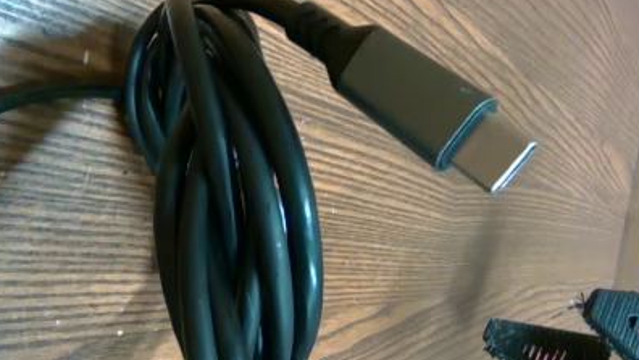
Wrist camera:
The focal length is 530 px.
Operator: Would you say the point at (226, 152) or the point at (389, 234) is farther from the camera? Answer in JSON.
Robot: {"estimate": "point at (389, 234)"}
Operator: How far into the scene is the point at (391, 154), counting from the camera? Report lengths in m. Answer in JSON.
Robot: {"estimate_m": 0.267}
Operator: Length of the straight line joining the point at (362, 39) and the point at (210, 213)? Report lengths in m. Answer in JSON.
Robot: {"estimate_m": 0.046}
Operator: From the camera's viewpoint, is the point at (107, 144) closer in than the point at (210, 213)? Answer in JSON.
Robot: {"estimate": false}
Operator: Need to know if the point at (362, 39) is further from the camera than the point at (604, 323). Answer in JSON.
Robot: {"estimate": false}
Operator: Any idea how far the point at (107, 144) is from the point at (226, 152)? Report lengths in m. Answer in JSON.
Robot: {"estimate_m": 0.075}
